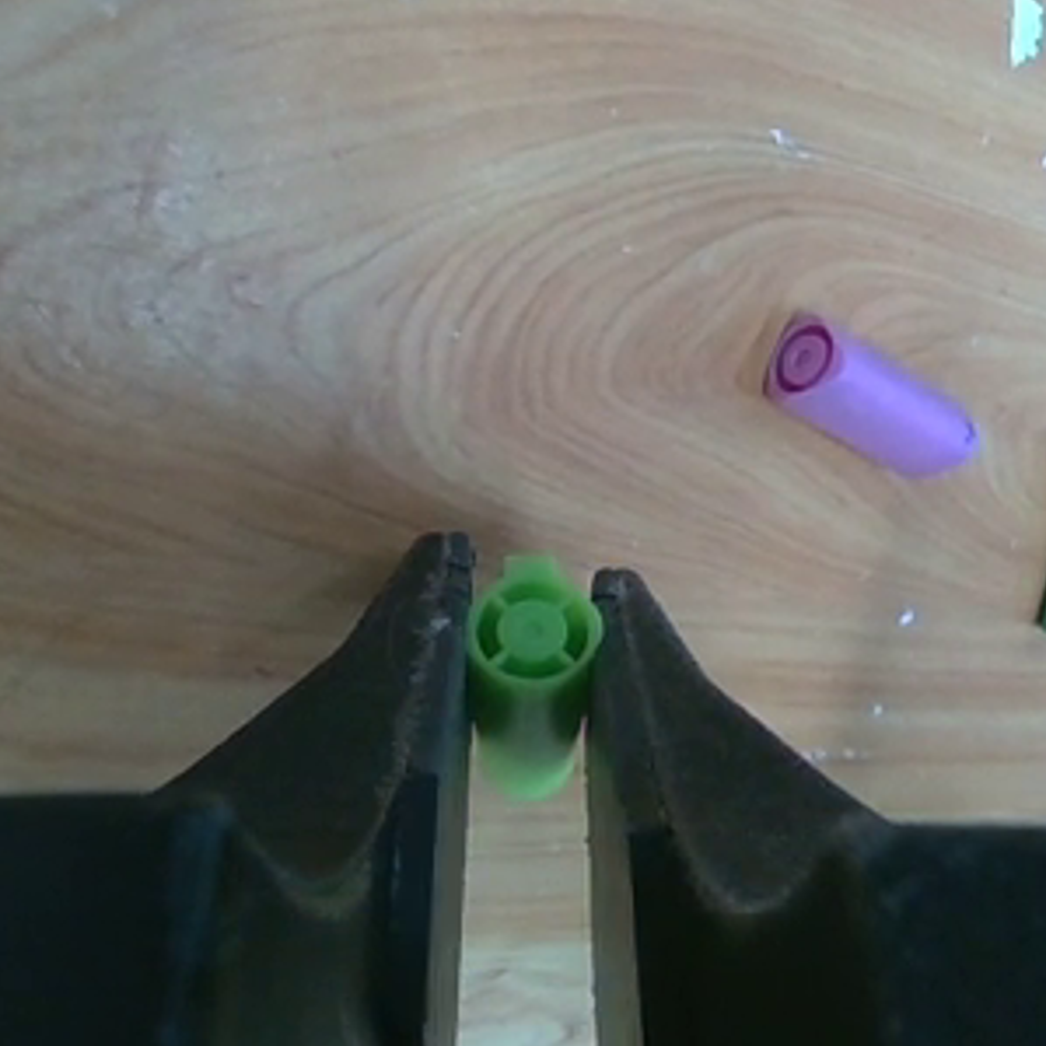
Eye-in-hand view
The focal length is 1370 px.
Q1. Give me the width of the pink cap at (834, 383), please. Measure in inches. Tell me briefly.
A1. Roughly 0.5 inches.

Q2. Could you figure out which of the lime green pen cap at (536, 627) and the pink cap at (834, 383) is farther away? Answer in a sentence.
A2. The pink cap is the farther one.

